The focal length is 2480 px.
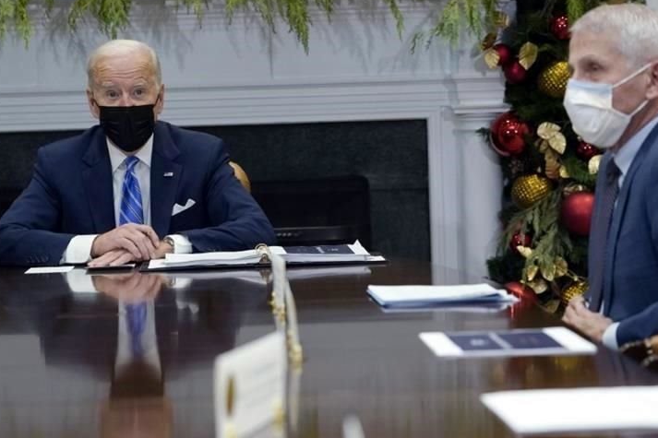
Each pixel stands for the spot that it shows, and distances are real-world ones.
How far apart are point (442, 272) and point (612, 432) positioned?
2842mm

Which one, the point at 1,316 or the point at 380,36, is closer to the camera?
the point at 1,316

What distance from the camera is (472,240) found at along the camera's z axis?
29.8ft

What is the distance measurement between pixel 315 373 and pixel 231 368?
79 cm

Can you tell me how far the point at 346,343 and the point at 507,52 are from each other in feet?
18.3

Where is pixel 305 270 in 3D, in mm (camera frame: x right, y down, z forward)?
(-49, 106, 5091)

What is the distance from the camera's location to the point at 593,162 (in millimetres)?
8226

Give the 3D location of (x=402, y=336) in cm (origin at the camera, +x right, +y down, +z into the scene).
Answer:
(10, 16, 328)

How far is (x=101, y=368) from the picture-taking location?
2954 mm

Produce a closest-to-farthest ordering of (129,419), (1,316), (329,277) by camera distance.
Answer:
1. (129,419)
2. (1,316)
3. (329,277)

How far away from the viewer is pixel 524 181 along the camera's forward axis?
864 centimetres

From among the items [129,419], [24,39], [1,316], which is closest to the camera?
[129,419]

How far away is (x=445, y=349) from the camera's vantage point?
3022 mm

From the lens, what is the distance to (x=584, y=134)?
452cm

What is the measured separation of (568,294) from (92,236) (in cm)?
289

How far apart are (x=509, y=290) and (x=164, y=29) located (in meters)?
4.85

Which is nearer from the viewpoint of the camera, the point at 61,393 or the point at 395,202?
the point at 61,393

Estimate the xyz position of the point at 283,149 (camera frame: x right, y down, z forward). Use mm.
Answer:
(-167, -255, 9136)

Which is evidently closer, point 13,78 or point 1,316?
point 1,316

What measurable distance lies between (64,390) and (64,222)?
3.75m

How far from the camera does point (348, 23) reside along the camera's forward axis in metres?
8.91

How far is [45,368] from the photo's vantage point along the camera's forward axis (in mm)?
2986

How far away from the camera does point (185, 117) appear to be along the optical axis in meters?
8.93
